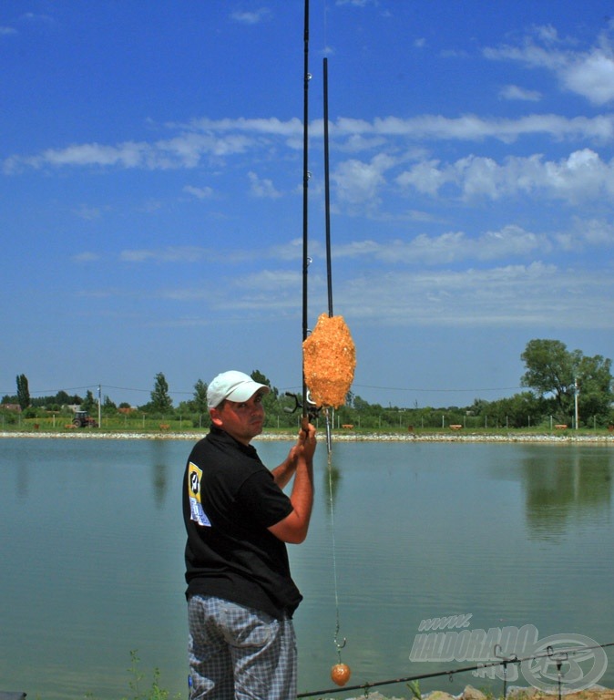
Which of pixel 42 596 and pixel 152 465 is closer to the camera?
pixel 42 596

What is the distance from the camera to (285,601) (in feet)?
9.44

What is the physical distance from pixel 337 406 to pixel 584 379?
243 ft

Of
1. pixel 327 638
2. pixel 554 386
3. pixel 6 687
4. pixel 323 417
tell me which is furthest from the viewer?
pixel 554 386

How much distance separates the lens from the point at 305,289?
165 inches

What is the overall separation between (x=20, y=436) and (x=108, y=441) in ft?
35.9

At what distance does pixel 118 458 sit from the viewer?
130 feet

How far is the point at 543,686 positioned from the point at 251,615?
412cm

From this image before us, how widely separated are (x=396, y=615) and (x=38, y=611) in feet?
13.7

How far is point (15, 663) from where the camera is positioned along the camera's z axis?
792 cm

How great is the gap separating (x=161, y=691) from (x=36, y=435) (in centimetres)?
6430

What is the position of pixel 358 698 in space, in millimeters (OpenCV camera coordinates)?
(380, 2574, 6141)

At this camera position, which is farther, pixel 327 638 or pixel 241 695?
pixel 327 638

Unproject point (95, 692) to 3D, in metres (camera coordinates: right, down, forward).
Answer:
(-1.79, 2.90, 7.04)

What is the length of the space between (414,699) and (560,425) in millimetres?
69249

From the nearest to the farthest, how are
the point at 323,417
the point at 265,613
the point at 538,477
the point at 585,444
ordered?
the point at 265,613 < the point at 323,417 < the point at 538,477 < the point at 585,444

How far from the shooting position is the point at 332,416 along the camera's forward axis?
143 inches

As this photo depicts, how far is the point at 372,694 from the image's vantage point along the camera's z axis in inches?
246

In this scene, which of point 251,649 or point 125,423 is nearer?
point 251,649

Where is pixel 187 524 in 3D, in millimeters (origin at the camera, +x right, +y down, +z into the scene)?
(-434, 632, 3010)

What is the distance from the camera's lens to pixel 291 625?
2.96 meters

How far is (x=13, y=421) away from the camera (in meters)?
75.7

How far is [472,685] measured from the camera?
6.89 meters
